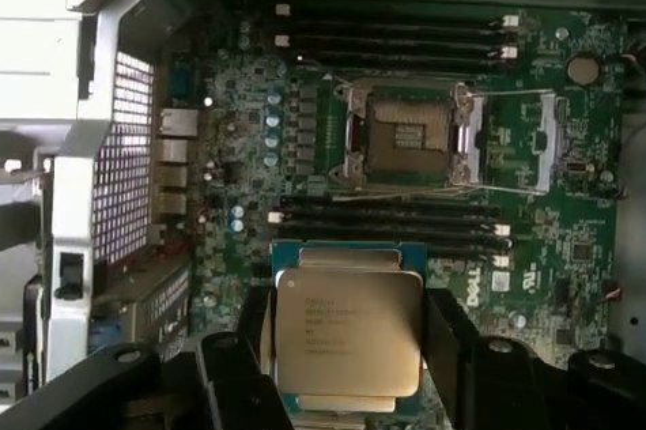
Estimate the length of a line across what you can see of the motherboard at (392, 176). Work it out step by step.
Actual size ≈ 30.7 cm
Opposite edges: (161, 162), (621, 191)
Size in pixels = √((621 - 161)² + (191 - 162)²) = 461 px
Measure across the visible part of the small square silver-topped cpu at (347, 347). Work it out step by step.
Actual size ≈ 3.1 cm
Opposite edges: (346, 395), (350, 271)
Size in pixels = √((350 - 346)² + (395 - 271)²) = 124 px
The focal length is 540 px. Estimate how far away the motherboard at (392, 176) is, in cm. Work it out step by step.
Distance from the camera = focal length · actual size / size in pixels = 540 · 30.7 / 461 = 36.0 cm
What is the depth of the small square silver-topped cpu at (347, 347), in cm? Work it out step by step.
Distance from the camera = focal length · actual size / size in pixels = 540 · 3.1 / 124 = 13.5 cm
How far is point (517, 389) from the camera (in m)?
0.086
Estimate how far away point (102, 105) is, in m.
0.234
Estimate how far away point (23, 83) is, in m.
0.396
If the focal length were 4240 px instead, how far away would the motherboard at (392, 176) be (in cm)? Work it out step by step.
Distance from the camera = focal length · actual size / size in pixels = 4240 · 30.7 / 461 = 282.4 cm
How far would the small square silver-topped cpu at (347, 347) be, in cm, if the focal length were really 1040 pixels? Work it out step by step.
Distance from the camera = focal length · actual size / size in pixels = 1040 · 3.1 / 124 = 26.0 cm
